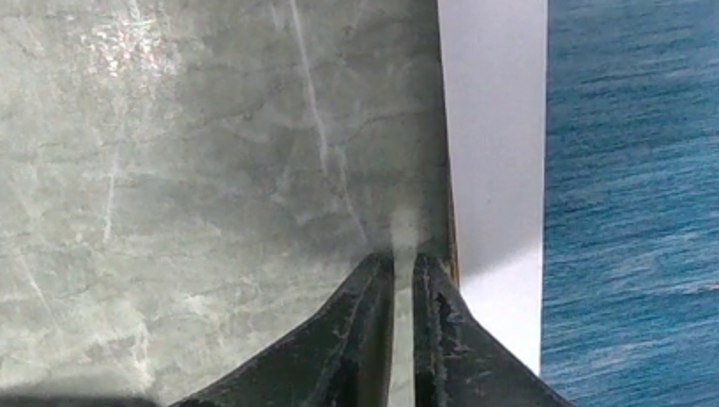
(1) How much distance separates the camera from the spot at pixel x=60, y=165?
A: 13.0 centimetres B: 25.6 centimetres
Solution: A
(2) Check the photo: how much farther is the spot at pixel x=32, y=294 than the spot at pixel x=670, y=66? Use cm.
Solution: 2.3 centimetres
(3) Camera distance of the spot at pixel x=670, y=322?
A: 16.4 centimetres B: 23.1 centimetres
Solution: A
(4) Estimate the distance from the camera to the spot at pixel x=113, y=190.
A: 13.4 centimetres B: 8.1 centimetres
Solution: A
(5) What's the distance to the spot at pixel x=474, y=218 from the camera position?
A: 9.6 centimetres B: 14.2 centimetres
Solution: B
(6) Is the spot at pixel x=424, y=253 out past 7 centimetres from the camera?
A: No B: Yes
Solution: B
